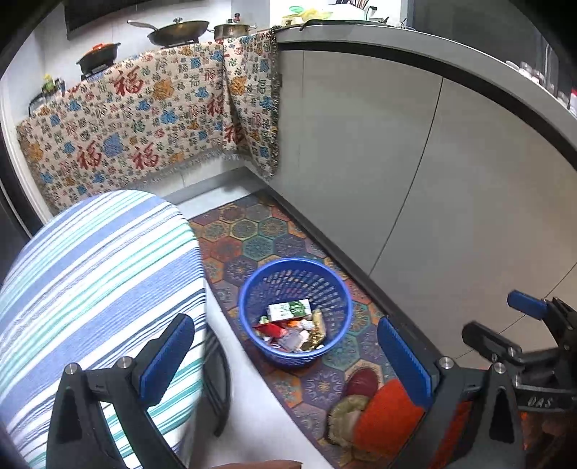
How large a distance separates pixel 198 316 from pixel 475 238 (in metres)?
0.548

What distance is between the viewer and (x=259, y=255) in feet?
2.966

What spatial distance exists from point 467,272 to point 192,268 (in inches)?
23.03

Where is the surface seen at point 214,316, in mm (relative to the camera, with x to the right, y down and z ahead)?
(-253, 242, 740)

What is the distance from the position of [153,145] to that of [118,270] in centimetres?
75.5

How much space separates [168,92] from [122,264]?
787 millimetres

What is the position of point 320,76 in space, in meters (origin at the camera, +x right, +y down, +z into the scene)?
(0.102, -0.493, 0.493)

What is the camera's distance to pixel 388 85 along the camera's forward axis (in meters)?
0.359

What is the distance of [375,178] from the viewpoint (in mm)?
538

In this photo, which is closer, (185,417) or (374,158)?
(185,417)

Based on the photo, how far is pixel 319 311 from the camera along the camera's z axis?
67.1 centimetres

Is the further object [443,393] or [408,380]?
[408,380]

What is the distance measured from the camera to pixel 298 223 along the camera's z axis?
1.039m

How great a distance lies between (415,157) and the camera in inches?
16.09

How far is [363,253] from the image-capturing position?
717 mm

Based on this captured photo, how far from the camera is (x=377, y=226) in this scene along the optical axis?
0.609 metres

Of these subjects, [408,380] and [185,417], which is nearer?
[408,380]

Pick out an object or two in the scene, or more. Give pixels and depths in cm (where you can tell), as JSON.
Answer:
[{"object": "blue striped cloth", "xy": [90, 289]}, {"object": "patterned cloth", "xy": [144, 119], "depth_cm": 66.3}, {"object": "blue plastic basket", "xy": [249, 289], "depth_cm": 54.3}]
